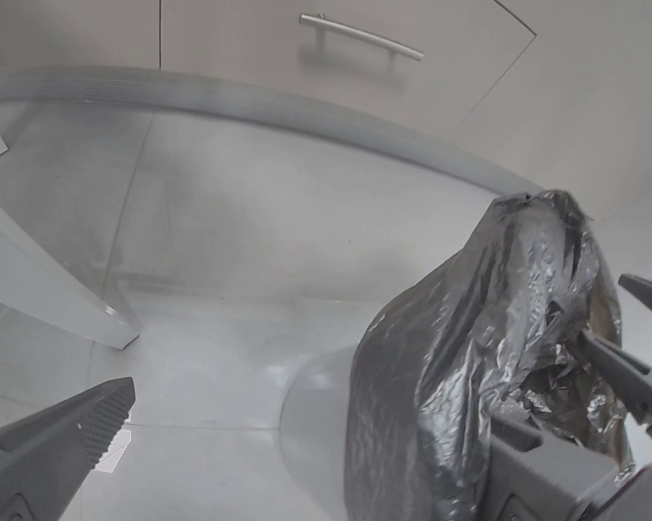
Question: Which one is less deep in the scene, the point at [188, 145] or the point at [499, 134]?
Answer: Comparing the point at [188, 145] with the point at [499, 134], the nearer to the camera is the point at [188, 145].

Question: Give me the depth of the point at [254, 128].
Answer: The range from the camera to the point at [254, 128] is 452mm.

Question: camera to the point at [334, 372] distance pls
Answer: Seen from the camera, the point at [334, 372] lies at a depth of 343mm.

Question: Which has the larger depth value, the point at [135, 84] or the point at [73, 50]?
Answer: Between the point at [135, 84] and the point at [73, 50], the greater distance from the camera belongs to the point at [135, 84].

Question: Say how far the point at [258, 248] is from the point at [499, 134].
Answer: A straight line from the point at [258, 248] to the point at [499, 134] would be 464mm long.

